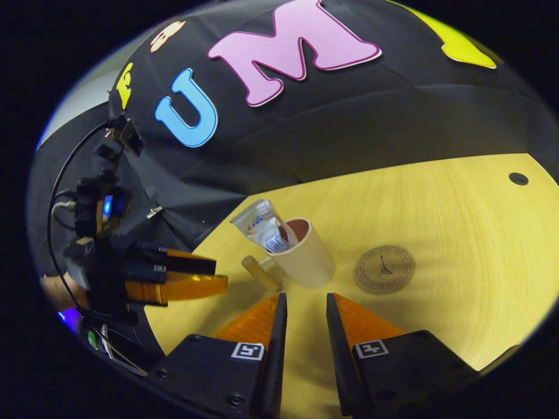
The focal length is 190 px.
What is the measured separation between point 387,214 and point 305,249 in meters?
0.192

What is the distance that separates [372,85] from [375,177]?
0.872 feet

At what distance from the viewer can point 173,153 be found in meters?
0.706

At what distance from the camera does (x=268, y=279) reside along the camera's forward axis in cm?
26.0

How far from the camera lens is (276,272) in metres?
0.341

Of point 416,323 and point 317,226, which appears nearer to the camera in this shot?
point 416,323

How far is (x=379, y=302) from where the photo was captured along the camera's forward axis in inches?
7.11

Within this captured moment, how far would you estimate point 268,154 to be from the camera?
0.552 m

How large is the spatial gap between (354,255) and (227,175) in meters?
0.595

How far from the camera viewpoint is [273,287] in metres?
0.268

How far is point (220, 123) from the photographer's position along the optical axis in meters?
0.504

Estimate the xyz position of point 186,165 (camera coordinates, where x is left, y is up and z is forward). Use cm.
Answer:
(41.7, 22.2, 74.0)

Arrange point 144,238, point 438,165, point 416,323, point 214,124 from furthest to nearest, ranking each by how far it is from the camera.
point 144,238 → point 214,124 → point 438,165 → point 416,323

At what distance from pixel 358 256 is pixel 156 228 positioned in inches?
41.14

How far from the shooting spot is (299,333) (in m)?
0.199

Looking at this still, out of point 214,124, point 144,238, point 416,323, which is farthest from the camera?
point 144,238

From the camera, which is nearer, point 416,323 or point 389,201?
point 416,323

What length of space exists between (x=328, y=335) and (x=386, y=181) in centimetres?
38.8

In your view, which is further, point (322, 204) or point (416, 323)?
point (322, 204)

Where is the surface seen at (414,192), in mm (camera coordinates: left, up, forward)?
(-270, 41, 305)

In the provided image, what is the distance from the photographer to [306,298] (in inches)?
9.83

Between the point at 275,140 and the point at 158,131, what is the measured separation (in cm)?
56.2

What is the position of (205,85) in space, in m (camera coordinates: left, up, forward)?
(0.230, 0.415, 0.404)
